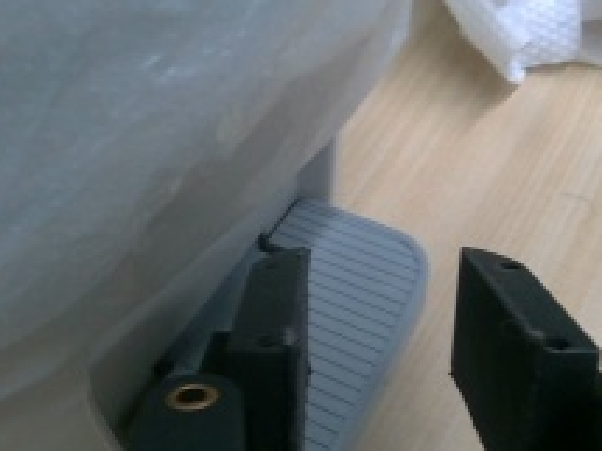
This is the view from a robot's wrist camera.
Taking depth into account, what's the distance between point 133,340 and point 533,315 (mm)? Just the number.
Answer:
65
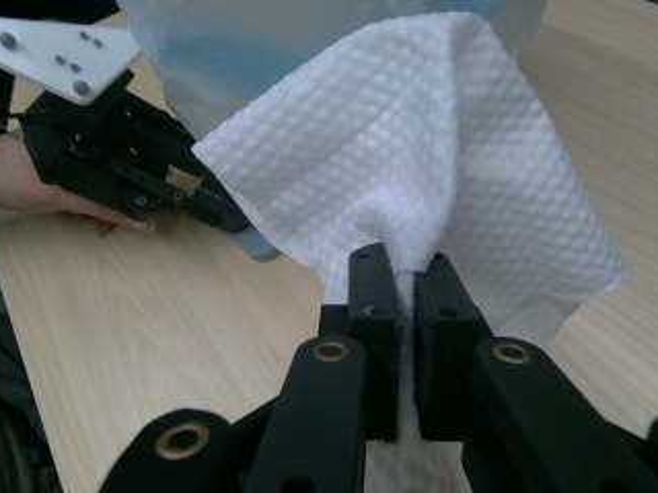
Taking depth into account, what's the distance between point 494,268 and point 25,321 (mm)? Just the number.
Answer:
323
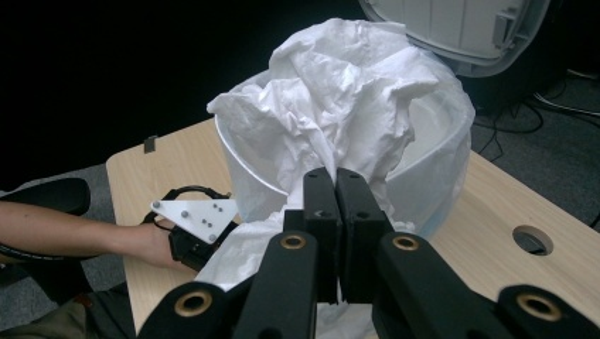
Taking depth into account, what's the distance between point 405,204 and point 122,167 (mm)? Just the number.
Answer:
553
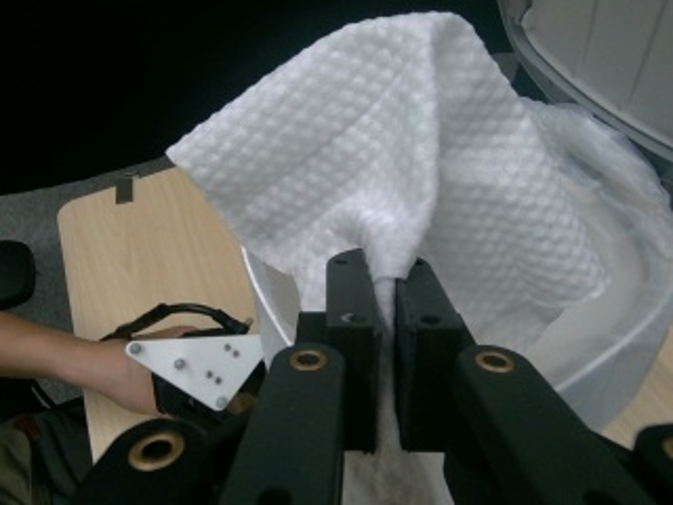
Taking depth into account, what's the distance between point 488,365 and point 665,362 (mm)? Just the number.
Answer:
479
